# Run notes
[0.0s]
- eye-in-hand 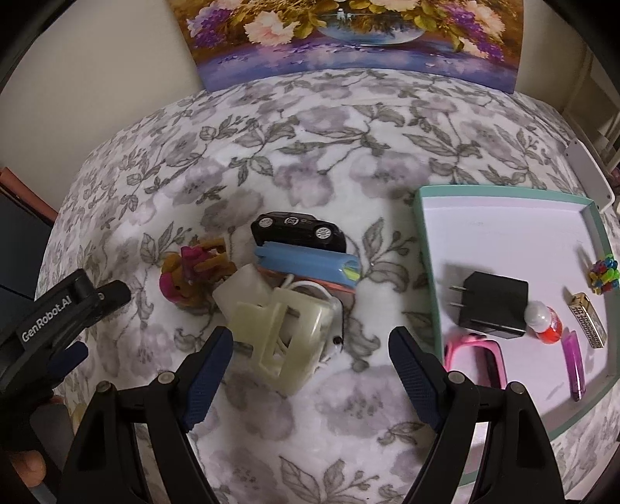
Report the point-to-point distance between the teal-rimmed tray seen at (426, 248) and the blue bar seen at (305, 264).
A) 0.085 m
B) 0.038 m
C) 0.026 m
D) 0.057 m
A
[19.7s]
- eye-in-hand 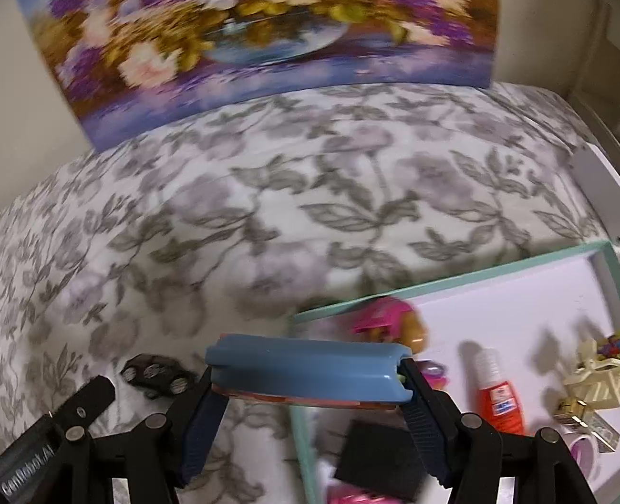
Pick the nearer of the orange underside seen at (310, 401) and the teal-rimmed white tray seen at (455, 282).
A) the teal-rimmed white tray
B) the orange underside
B
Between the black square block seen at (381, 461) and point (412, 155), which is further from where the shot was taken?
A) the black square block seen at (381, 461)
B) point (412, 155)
B
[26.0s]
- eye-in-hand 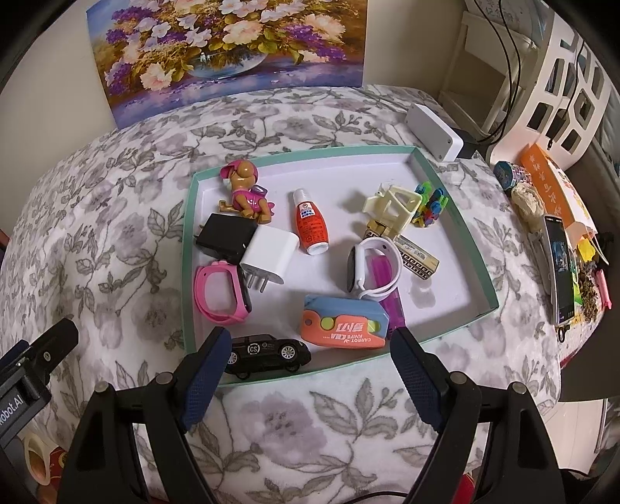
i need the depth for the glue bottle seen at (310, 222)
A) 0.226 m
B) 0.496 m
A
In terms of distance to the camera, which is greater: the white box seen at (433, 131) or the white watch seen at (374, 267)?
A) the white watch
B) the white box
B
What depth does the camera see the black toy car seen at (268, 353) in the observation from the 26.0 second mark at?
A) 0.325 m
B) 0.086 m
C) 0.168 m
C
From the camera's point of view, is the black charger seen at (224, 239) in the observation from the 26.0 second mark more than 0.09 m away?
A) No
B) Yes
B
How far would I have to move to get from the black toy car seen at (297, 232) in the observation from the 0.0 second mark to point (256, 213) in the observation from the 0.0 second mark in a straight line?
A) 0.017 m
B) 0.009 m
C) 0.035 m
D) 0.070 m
D
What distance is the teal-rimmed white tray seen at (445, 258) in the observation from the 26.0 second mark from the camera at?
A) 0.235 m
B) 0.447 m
A
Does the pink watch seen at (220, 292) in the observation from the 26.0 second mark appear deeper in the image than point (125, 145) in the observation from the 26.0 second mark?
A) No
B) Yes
A
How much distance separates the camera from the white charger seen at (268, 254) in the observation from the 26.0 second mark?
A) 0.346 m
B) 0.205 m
B
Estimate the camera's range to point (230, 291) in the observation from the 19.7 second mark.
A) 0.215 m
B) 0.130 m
A
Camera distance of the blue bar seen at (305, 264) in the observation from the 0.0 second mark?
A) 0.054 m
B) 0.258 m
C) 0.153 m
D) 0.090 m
C
